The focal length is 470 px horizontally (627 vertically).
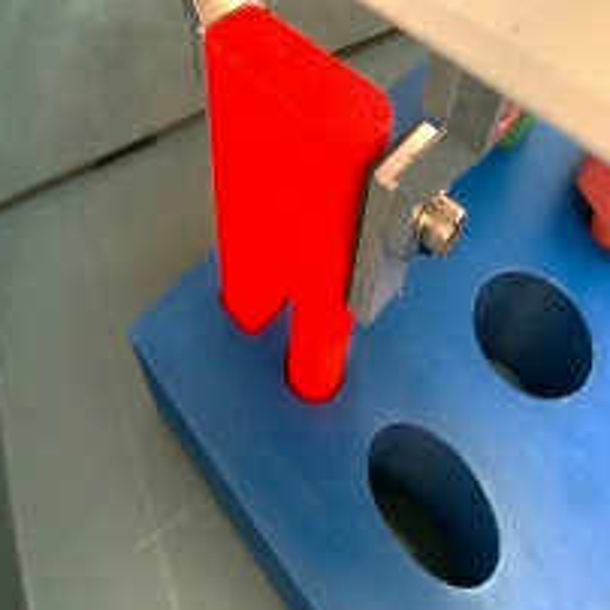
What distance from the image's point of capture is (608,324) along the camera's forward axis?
179 mm

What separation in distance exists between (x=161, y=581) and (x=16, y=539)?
0.064 m

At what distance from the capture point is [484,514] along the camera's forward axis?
0.150 m

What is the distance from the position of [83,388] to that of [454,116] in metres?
0.191

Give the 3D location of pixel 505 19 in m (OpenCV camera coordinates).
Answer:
(0.027, -0.029, 0.066)

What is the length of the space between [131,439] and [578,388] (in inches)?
7.13

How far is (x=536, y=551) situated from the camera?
5.56 inches

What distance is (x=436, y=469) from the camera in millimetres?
167

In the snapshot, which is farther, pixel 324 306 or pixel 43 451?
pixel 43 451

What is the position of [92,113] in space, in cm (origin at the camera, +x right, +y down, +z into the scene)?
(-12.8, -8.7, 27.6)

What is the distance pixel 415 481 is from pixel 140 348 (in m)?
0.111

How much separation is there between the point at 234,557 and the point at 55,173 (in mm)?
201

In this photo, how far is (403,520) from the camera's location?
0.194 meters

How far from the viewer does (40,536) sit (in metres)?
0.187

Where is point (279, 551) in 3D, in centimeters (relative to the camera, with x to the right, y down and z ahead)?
(-0.8, 5.6, 14.2)

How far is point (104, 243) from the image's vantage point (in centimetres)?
25.8

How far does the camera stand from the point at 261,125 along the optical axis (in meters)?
0.117

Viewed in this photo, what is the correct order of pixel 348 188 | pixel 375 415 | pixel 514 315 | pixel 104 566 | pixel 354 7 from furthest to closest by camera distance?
pixel 354 7, pixel 514 315, pixel 104 566, pixel 375 415, pixel 348 188

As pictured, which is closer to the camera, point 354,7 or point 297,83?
point 297,83

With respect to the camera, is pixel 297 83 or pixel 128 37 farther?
pixel 128 37

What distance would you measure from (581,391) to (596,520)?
33 mm

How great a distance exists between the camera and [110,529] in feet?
0.622

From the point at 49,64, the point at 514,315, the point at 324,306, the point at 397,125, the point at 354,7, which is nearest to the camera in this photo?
the point at 324,306
